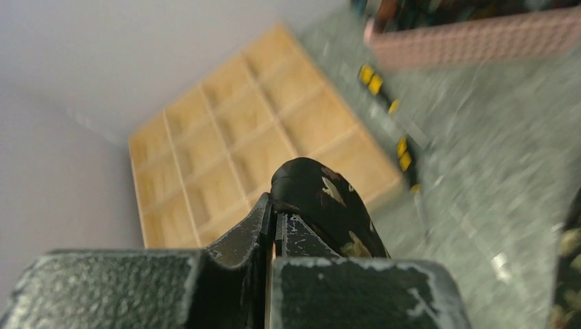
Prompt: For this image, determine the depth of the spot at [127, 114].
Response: 0.680m

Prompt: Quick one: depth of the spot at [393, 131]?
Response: 0.494m

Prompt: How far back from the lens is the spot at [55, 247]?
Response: 0.448m

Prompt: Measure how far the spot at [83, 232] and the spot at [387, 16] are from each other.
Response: 0.635m

